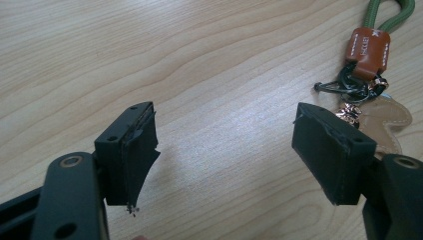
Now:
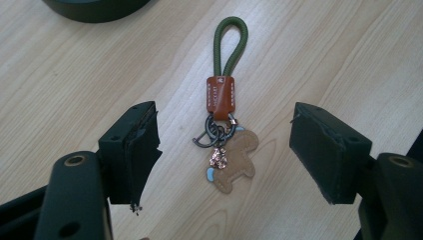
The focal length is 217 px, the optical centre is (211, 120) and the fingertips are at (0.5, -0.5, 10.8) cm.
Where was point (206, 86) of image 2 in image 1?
[351, 35]
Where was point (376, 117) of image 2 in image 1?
out of view
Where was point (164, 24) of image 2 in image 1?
out of view
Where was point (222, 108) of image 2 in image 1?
[372, 61]
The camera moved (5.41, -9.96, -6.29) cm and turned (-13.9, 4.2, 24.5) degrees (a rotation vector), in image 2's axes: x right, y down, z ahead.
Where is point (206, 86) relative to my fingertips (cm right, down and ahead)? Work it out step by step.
Same point in image 1: (351, 35)
Lens distortion: small
Corrected for the turn = (351, 35) rotated by (13.9, -4.2, -24.5) degrees = (286, -84)
Parallax in y = -84 − 86 = -170 px
Pixels from centre = -84 − 120 = -204 px
Depth = (focal length × move down − pixels from centre × move ahead) / parallax = (217 × (-9.96) − (-204) × (-6.29)) / (-170) = (-2161.32 − 1283.16) / (-170) = -3444.48 / (-170) = 20.3 cm
Right of the camera = (x − centre x) × depth / focal length = (206 − 211) × 20.3 / 217 = -0.5 cm
Down from the camera = (y − centre y) × depth / focal length = (86 − 120) × 20.3 / 217 = -3.2 cm
From the fingertips = (right, down, depth) − fingertips = (-0.5, -3.2, 20.3) − (0.5, -0.5, 10.8) = (-1.0, -2.7, 9.5) cm
Would the fingertips close on that exact spot? no
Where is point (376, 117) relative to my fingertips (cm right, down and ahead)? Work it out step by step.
Same point in image 1: out of view, so can't triangulate
Estimated depth ≈ 20.0 cm
Right of the camera ≈ 15.4 cm
Down from the camera ≈ -0.3 cm
From the fingertips = (right, down, depth) − fingertips = (15.4, -0.3, 20.0) − (0.5, -0.5, 10.8) = (14.9, 0.2, 9.2) cm
Would the fingertips close on that exact spot? no
